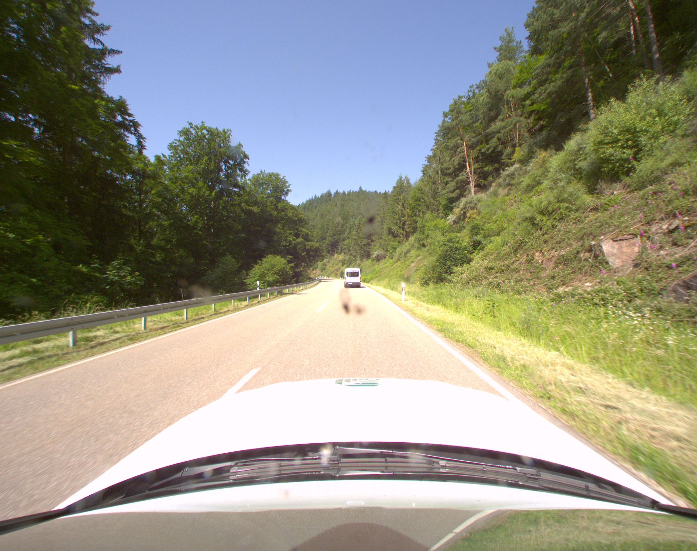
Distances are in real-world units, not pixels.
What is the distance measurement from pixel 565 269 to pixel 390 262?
1835 inches

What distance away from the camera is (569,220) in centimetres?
1321

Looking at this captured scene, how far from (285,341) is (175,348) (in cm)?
239

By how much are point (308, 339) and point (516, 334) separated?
5164 mm

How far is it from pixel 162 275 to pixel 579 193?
42.6 meters

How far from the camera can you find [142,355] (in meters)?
5.72

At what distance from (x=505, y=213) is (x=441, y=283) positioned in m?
6.56

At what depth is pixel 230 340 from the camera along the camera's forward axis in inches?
268

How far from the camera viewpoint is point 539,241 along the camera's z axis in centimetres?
1394

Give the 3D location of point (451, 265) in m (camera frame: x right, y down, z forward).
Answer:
(7.56, -0.71, 20.00)

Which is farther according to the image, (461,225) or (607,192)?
(461,225)

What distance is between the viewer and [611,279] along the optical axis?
27.6 feet

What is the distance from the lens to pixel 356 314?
10.7 metres

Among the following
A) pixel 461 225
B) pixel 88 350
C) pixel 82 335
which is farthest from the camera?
pixel 461 225

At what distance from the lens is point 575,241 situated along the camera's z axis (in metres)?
11.9

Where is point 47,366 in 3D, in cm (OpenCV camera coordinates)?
(-544, 162, 511)

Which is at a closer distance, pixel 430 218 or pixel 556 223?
pixel 556 223

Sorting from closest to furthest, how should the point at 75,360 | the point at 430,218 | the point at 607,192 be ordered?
the point at 75,360 → the point at 607,192 → the point at 430,218

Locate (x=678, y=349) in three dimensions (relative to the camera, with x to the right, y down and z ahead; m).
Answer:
(5.14, 1.14, 4.20)

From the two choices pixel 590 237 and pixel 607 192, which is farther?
pixel 607 192

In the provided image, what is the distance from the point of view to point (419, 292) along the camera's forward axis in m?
19.8

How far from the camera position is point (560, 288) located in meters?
9.59

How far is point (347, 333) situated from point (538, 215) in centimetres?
1319
